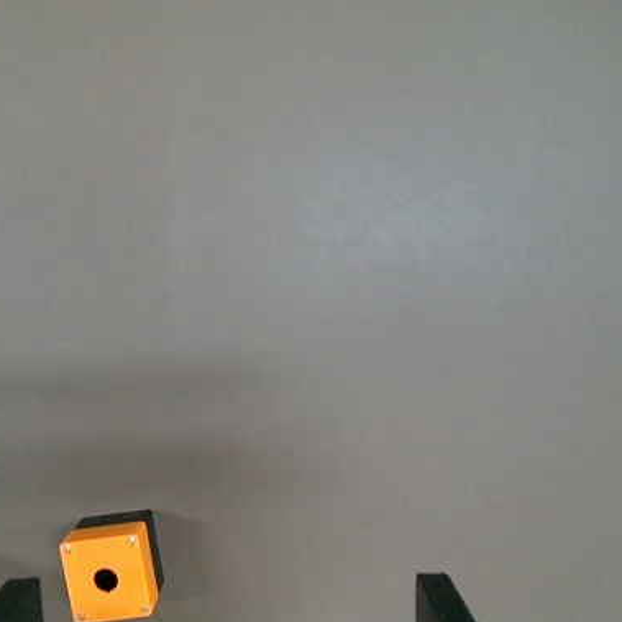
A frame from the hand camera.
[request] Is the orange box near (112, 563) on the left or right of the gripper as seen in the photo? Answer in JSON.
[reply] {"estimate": "left"}
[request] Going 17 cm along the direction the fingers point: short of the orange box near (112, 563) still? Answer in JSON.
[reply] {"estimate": true}
